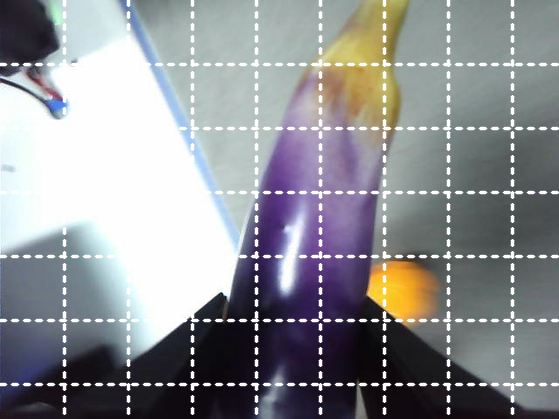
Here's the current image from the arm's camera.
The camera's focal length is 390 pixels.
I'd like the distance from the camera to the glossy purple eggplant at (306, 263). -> about 8.8 cm
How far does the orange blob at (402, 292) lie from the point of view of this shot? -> about 27.1 cm
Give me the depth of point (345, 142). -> about 9.4 cm
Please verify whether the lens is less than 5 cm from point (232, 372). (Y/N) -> N
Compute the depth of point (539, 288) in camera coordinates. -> about 29.4 cm
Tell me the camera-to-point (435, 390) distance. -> about 7.0 cm
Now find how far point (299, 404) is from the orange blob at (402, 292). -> about 20.3 cm
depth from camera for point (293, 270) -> about 8.8 cm
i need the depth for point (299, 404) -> about 8.5 cm
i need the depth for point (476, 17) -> about 27.2 cm
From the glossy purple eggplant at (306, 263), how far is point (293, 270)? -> about 0.3 cm
